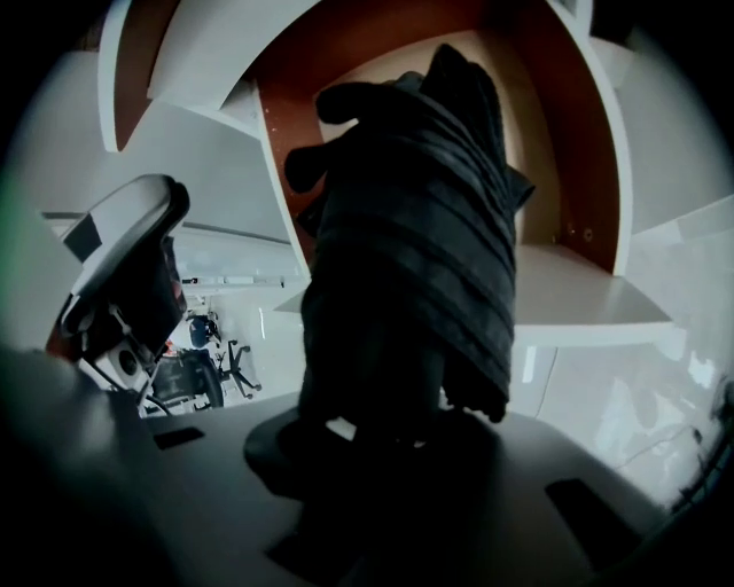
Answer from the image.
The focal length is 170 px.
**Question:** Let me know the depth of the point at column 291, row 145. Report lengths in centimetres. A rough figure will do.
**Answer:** 15 centimetres.

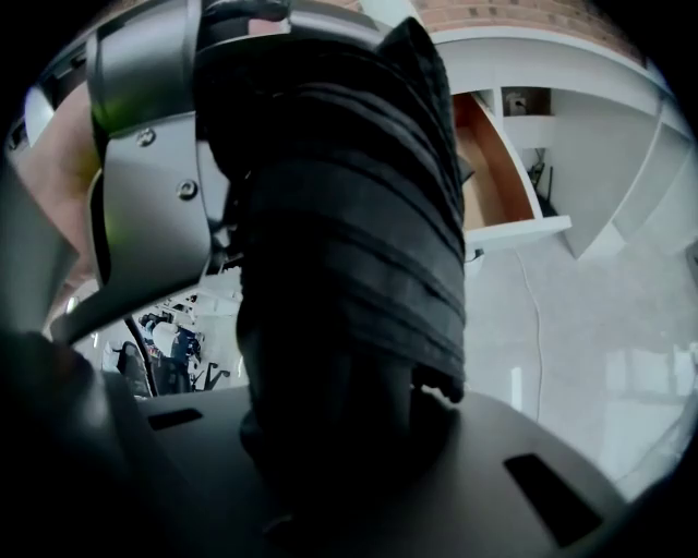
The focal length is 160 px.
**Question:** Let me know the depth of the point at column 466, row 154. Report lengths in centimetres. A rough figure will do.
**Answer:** 25 centimetres.

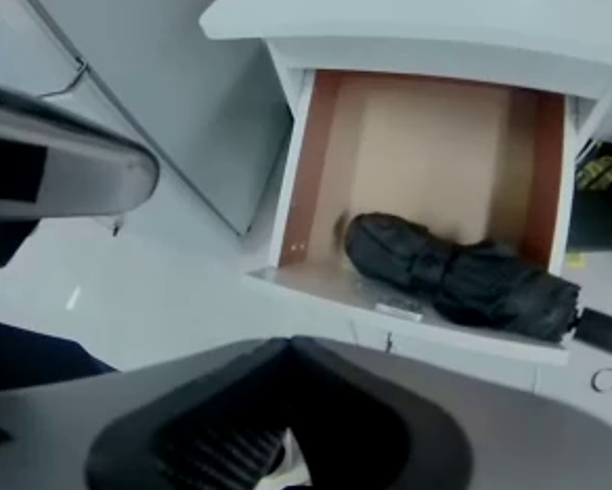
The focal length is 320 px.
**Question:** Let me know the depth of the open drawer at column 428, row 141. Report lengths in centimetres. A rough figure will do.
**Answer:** 37 centimetres.

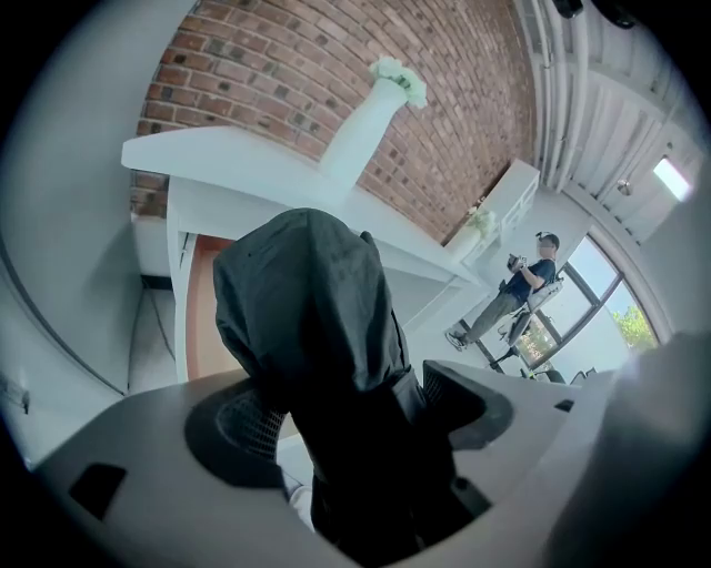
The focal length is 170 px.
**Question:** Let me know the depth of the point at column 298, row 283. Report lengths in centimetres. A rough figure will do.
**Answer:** 8 centimetres.

